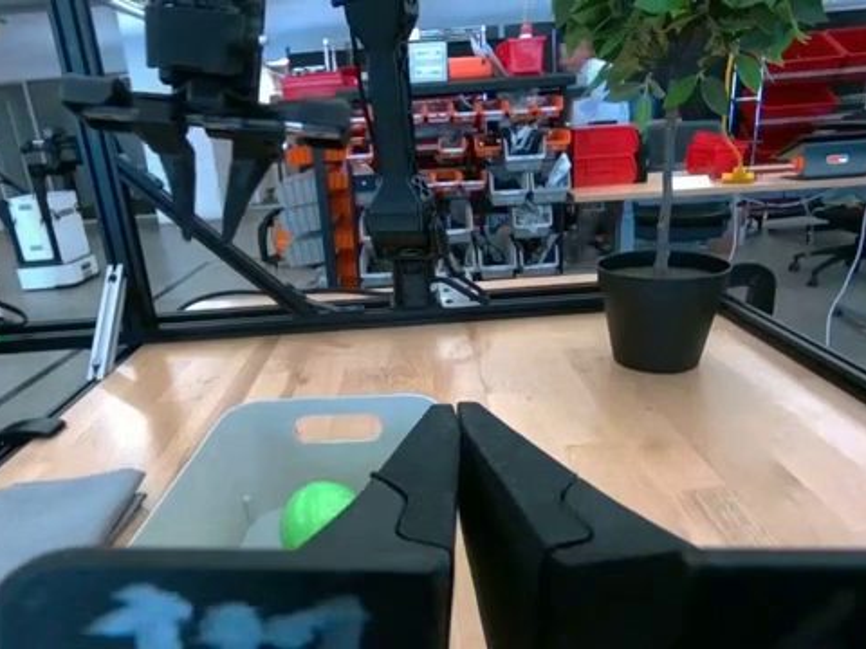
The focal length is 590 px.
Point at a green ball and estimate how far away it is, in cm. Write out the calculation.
Position in the image: (318, 502)
Endpoints: (281, 532), (339, 484)
Apparent size = √((339 - 281)² + (532 - 484)²) = 75 px
Actual size ≈ 4.2 cm
Depth = focal length · actual size / apparent size = 590 · 4.2 / 75 = 33.0 cm
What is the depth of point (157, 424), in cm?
53.7
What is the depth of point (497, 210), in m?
2.367
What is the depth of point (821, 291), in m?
3.113
